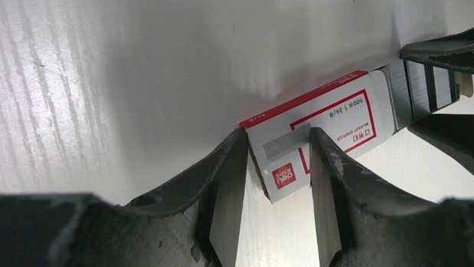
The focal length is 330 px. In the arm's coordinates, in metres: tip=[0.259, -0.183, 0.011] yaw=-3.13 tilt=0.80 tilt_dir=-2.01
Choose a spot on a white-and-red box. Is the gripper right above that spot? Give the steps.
White-and-red box: pixel (342, 108)
Where the gripper would land: (276, 134)
Offset right in the picture ~ 0.033 m
Offset up in the picture ~ 0.009 m
Picture right, in the arm's axes = (cos(yaw), sin(yaw)) = (cos(-3.13), sin(-3.13)) = (-1.000, -0.012)
Picture up, in the arm's axes = (-sin(yaw), cos(yaw)) = (0.012, -1.000)
Move = offset right * picture right + offset up * picture up = 0.033 * (-1.000, -0.012) + 0.009 * (0.012, -1.000) = (-0.033, -0.009) m
Goal = tip + move = (0.259, -0.183) + (-0.033, -0.009) = (0.226, -0.192) m
Length of the move = sqrt((-0.033)**2 + (-0.009)**2) = 0.034 m
Lined up (within 0.02 m)? 0.034 >= 0.02, so no
